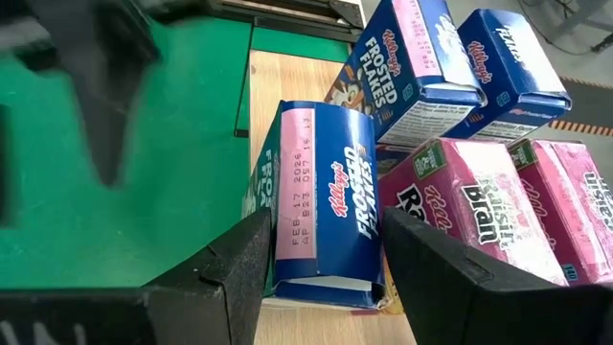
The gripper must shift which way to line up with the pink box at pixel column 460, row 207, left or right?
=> right
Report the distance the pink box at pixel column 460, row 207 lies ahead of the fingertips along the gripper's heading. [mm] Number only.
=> 16
